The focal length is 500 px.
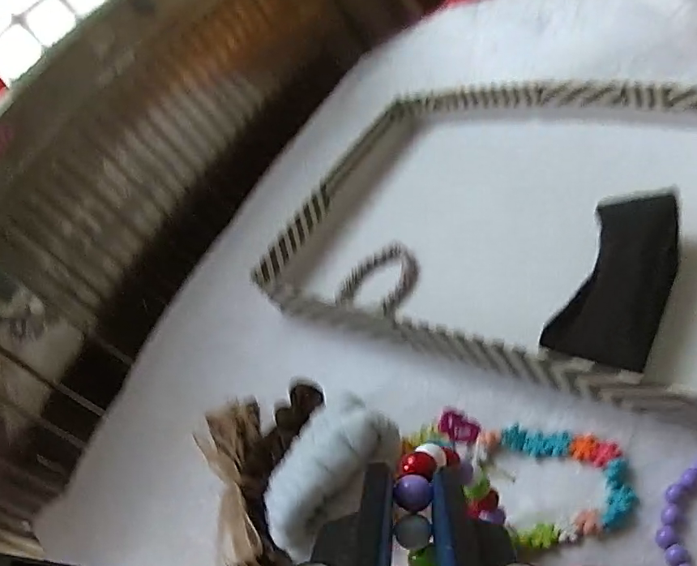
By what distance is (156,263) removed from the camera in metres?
0.59

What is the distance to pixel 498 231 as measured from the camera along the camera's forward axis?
31.4cm

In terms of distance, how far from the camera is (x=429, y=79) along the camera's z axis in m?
0.50

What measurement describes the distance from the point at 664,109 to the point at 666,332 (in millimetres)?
179

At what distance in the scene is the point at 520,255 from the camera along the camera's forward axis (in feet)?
0.95

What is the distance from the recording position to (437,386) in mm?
264

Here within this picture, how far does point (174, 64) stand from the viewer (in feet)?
1.86

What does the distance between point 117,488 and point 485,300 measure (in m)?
0.34

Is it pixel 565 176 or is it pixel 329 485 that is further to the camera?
pixel 565 176

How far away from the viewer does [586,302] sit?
0.700 feet

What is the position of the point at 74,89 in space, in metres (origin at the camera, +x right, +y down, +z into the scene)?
(-0.318, -0.231, 0.481)

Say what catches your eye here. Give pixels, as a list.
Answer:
- multicoloured bead bracelet [409,499]
- colourful plastic chain [571,479]

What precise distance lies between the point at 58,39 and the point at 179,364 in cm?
40.9

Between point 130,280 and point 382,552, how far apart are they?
568 mm

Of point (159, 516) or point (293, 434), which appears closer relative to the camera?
point (293, 434)

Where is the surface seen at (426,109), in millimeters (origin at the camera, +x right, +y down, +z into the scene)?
(68, -162, 436)

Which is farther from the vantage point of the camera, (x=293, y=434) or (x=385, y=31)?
(x=385, y=31)

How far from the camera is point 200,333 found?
437mm
